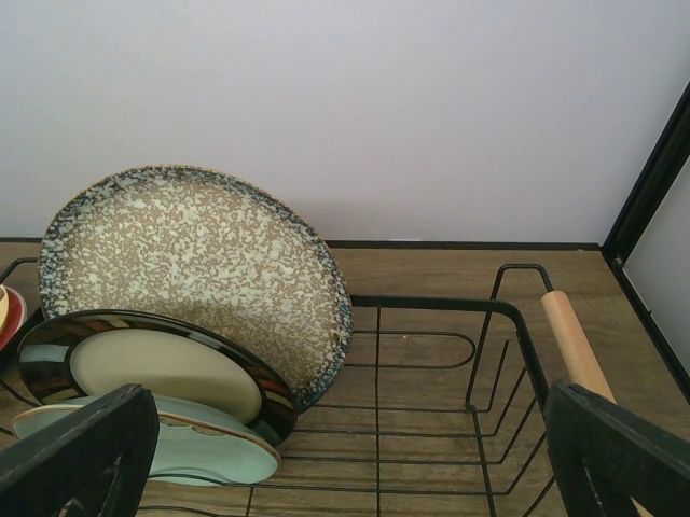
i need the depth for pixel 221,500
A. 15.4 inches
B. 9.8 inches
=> A.
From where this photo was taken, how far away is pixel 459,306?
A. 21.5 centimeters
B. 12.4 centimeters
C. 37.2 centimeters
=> C.
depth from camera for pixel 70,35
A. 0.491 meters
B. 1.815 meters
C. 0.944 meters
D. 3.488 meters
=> A.
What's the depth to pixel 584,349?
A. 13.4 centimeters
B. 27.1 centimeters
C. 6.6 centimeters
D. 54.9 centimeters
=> B.
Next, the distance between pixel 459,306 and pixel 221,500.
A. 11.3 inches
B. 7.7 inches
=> A.
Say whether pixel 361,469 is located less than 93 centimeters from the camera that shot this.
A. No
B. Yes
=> B.
